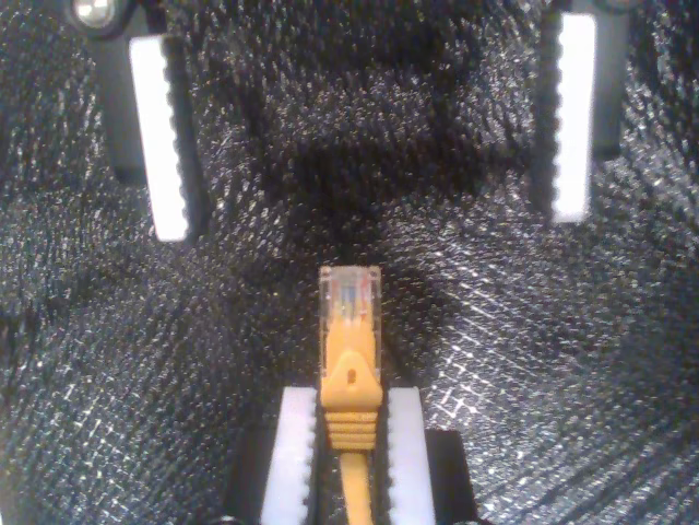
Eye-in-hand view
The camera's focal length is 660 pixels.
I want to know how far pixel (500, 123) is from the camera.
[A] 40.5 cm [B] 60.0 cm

A

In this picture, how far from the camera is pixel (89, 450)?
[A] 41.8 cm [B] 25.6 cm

A

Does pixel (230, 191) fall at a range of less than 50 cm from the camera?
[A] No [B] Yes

B

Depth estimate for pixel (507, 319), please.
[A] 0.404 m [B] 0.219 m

A

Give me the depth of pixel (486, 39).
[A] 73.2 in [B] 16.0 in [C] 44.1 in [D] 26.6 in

B

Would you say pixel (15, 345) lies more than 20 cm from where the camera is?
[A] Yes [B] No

A

